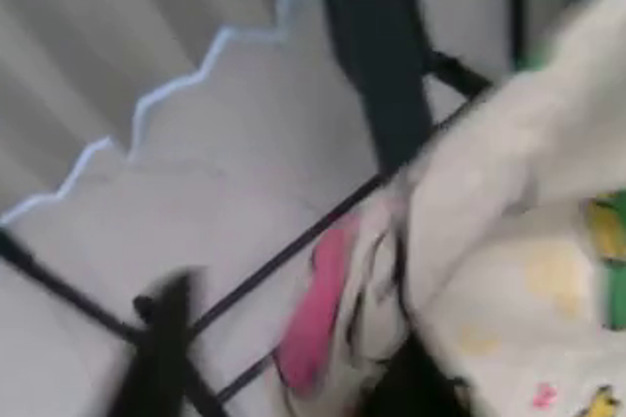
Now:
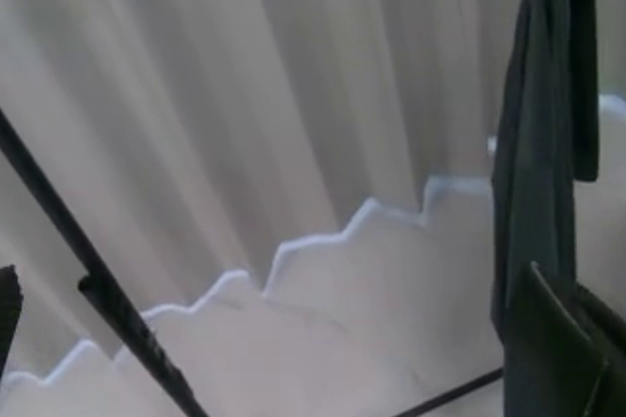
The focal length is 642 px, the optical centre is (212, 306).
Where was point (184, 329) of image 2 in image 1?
[56, 217]
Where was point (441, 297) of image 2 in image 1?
[316, 111]
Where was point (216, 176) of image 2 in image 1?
[36, 29]
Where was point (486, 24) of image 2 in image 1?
out of view
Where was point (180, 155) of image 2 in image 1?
out of view
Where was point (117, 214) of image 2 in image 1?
out of view
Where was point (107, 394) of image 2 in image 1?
out of view
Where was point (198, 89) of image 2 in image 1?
out of view
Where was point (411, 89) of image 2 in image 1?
out of view
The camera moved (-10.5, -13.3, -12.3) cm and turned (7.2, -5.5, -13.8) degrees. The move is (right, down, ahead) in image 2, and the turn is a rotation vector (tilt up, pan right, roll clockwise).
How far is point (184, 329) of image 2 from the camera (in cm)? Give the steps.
Same point in image 1: (56, 217)
Lens distortion: small
With the camera's turn undone = (56, 217) rotated by (-7.2, 5.5, 13.8) degrees = (136, 272)
Parallax in y = 272 - 329 = -57 px
Pixels from centre = 272 - 306 = -34 px
Depth = (focal length × move down - pixels from centre × move ahead) / parallax = (642 × (-13.3) - (-34) × (-12.3)) / (-57) = (-8538.6 - 418.2) / (-57) = -8956.8 / (-57) = 157.1 cm
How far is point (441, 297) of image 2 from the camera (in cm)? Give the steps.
Same point in image 1: (316, 111)
Lens distortion: small
With the camera's turn undone = (316, 111) rotated by (-7.2, 5.5, 13.8) degrees = (410, 229)
Parallax in y = 229 - 297 = -68 px
Pixels from centre = 229 - 306 = -77 px
Depth = (focal length × move down - pixels from centre × move ahead) / parallax = (642 × (-13.3) - (-77) × (-12.3)) / (-68) = (-8538.6 - 947.1) / (-68) = -9485.7 / (-68) = 139.5 cm
